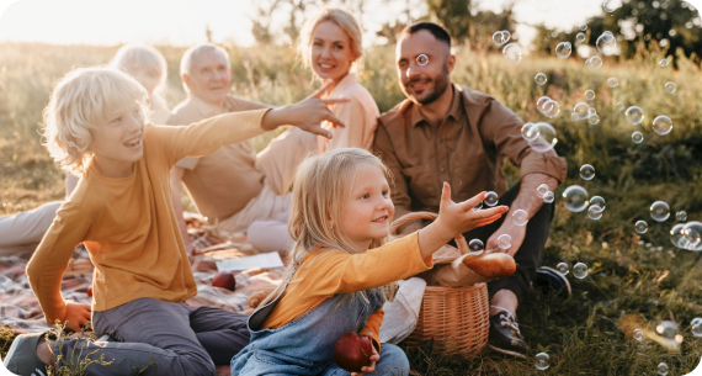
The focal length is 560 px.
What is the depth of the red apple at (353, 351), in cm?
176.3
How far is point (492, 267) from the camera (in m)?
2.20
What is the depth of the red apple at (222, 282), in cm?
322.7
